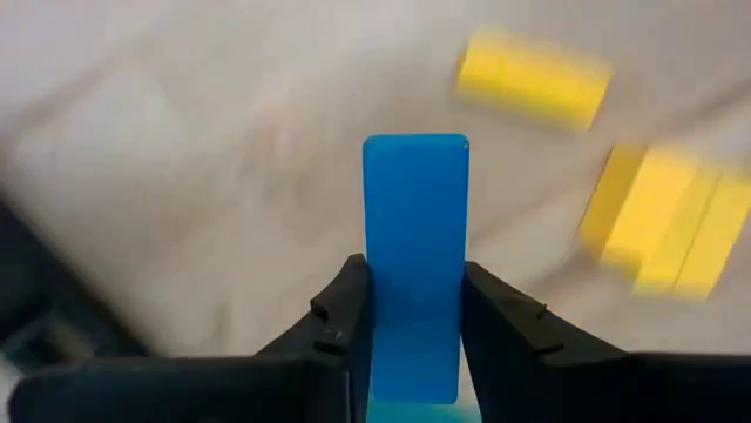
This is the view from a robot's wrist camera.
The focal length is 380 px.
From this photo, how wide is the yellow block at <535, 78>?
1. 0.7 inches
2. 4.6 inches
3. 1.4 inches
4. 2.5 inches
3
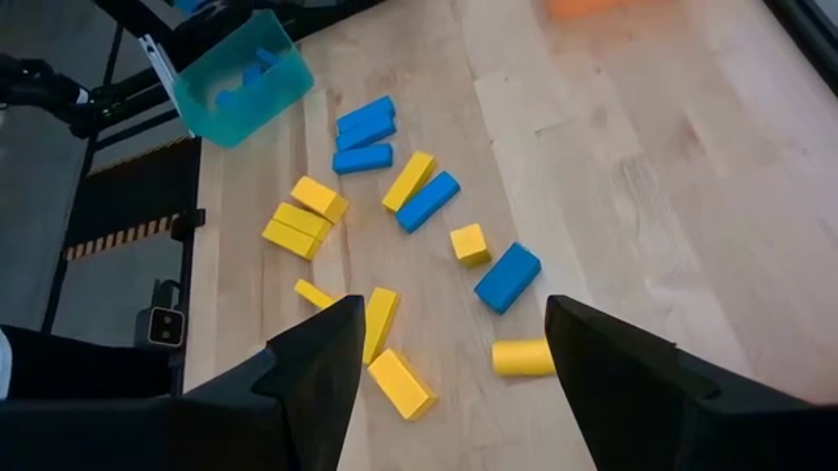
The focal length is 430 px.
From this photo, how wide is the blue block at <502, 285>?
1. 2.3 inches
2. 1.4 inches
2
